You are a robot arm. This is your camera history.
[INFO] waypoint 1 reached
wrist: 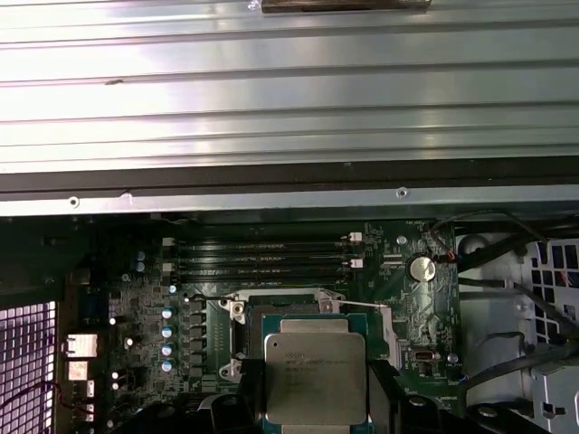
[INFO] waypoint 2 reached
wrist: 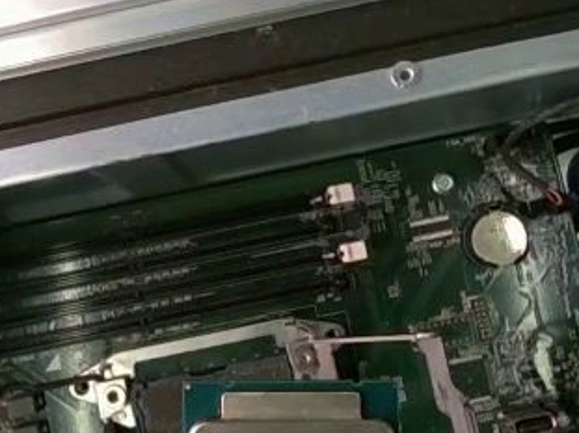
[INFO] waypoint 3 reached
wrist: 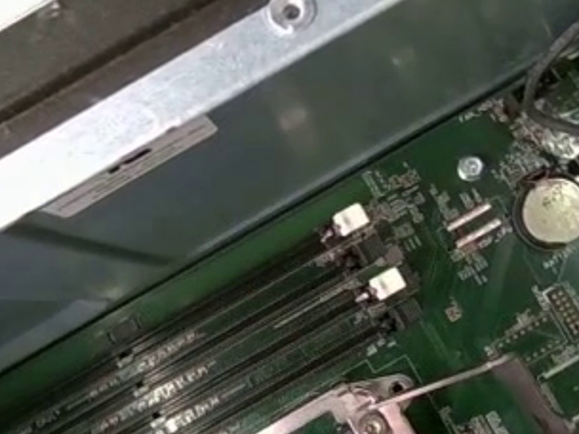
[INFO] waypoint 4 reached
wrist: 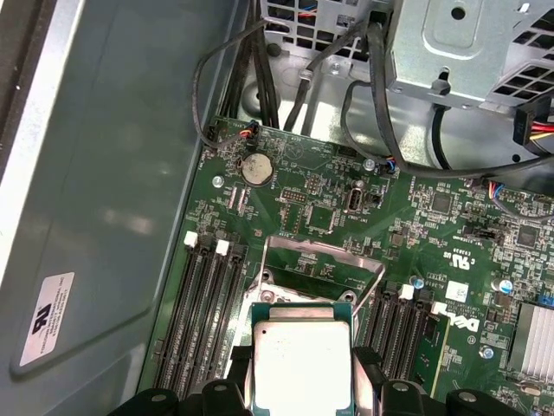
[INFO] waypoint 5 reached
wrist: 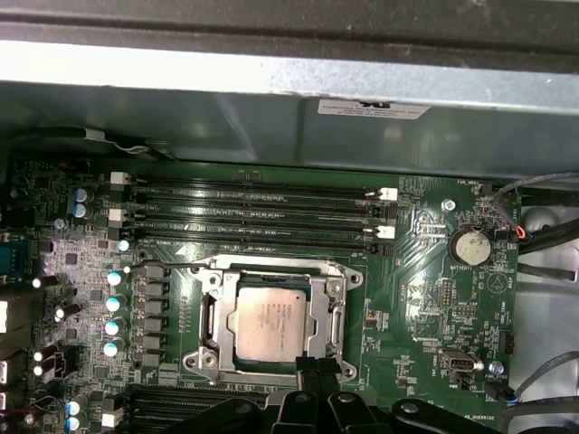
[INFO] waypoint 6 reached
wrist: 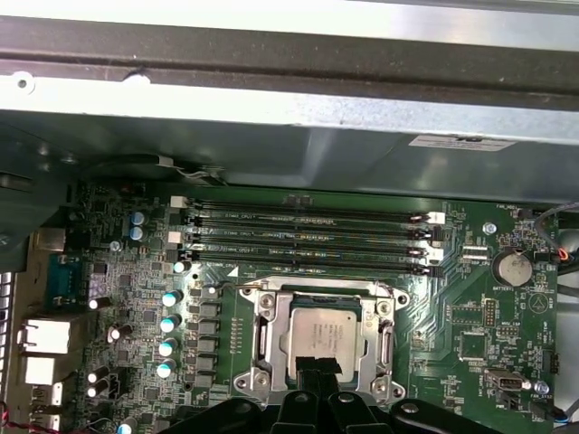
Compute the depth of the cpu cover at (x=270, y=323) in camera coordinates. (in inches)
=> 8.2 in
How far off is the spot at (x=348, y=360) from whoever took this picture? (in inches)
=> 8.2 in
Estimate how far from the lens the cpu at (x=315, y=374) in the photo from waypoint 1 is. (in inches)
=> 5.9 in
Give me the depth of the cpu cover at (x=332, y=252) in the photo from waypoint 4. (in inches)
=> 8.7 in
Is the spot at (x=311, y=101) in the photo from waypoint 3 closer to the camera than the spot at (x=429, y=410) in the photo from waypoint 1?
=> no
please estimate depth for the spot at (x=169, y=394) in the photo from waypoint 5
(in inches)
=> 8.3 in
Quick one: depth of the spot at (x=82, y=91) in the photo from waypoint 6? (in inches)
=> 2.8 in
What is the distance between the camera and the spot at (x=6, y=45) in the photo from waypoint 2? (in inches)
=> 11.6 in
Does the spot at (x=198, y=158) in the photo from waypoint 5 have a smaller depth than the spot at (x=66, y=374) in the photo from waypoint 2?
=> yes
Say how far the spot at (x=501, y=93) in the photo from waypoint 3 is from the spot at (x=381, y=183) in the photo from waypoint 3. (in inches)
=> 1.8 in
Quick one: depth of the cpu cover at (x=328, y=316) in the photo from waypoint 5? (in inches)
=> 8.0 in
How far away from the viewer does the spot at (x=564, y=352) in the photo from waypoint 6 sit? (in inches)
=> 9.0 in
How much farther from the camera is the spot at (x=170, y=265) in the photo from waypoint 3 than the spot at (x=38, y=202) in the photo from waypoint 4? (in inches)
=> 4.9 in
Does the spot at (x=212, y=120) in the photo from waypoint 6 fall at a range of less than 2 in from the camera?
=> no
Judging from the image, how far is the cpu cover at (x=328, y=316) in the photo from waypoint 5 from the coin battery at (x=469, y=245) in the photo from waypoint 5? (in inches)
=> 3.6 in
